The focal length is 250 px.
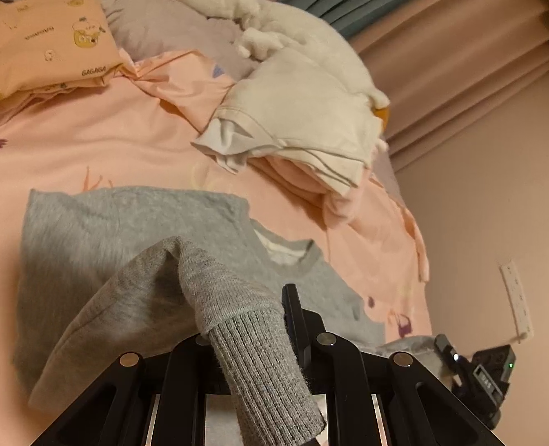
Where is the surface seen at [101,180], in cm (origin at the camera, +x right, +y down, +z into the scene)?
(-16.1, -4.0, 19.2)

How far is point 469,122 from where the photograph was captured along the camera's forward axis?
3.787 ft

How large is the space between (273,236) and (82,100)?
0.301 metres

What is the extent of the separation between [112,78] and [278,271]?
0.345m

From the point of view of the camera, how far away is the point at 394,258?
637 millimetres

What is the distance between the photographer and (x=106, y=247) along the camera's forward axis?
0.555 feet

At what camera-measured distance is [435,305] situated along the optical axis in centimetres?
107.7

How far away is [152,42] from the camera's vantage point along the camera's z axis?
0.255m

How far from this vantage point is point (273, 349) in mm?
63

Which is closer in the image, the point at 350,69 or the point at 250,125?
the point at 250,125

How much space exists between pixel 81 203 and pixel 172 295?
131mm

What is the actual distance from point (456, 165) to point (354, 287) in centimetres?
134.9

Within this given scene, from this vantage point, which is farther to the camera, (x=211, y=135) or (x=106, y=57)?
(x=211, y=135)

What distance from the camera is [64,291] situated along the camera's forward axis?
4.98 inches

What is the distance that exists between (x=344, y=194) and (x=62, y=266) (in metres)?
0.346

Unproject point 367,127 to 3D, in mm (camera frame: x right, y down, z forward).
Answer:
(160, -164, 388)

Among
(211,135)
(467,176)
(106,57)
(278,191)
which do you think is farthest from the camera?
(467,176)

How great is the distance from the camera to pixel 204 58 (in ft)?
1.002

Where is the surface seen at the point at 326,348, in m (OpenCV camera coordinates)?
(0.017, 0.042, 0.075)

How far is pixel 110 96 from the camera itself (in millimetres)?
234

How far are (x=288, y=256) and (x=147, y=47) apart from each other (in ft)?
1.183

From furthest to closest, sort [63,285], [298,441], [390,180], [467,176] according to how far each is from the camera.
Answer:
1. [467,176]
2. [390,180]
3. [63,285]
4. [298,441]

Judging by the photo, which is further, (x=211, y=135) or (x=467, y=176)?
(x=467, y=176)
